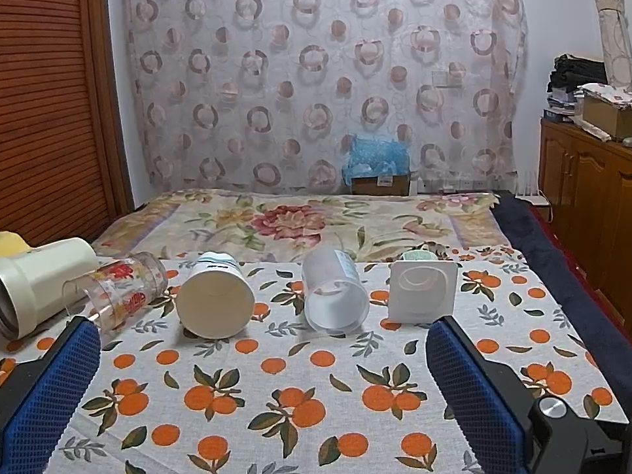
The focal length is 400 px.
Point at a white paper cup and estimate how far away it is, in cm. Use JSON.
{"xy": [216, 298], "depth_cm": 35.5}
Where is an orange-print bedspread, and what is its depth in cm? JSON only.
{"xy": [284, 469], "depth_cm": 21.9}
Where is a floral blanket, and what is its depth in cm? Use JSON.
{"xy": [252, 227], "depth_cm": 136.6}
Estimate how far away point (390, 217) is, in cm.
134.0
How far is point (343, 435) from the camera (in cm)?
24.1
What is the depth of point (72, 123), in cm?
128.0
